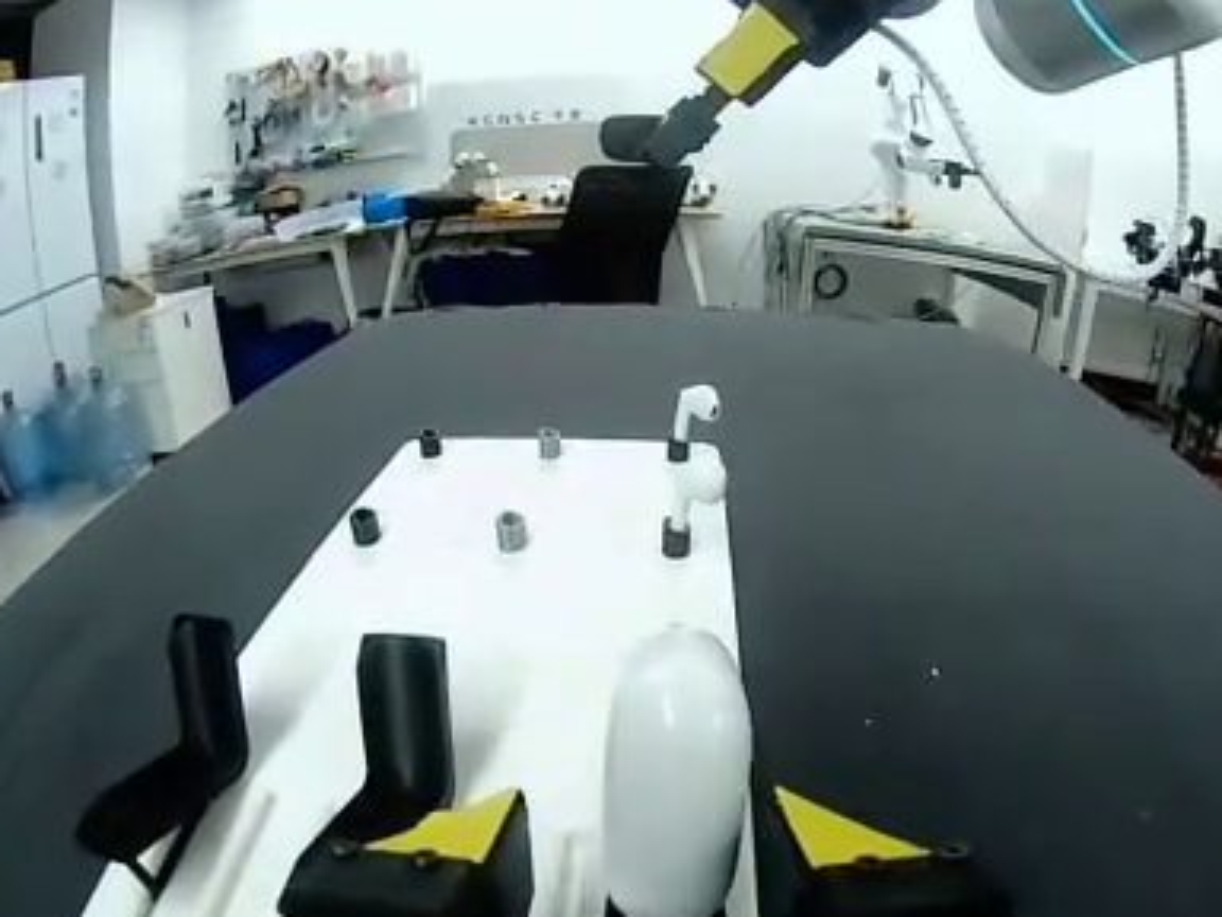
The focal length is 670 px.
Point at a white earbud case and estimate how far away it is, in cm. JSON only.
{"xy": [676, 768], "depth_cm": 9.3}
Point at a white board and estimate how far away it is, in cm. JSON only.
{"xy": [533, 584], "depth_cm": 22.6}
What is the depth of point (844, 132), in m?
2.439
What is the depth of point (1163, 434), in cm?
258.3
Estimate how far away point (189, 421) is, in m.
2.195
